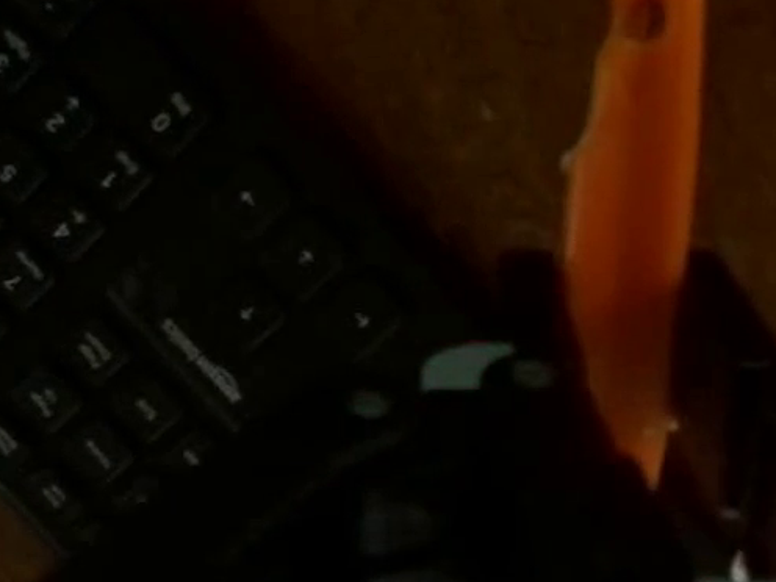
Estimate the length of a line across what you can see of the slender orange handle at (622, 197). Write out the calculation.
Physical size ≈ 1.7 cm
Endpoints: (570, 192), (693, 205)
Apparent size = √((693 − 570)² + (205 − 192)²) = 124 px
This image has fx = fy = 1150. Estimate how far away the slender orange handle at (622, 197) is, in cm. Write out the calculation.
Distance = focal length × physical size ÷ apparent size = 1150 × 1.7 ÷ 124 = 15.8 cm
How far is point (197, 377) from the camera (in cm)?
28.3
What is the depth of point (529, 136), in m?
0.265
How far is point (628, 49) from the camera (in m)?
0.152
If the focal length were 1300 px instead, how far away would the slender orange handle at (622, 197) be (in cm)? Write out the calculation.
Distance = focal length × physical size ÷ apparent size = 1300 × 1.7 ÷ 124 = 17.8 cm
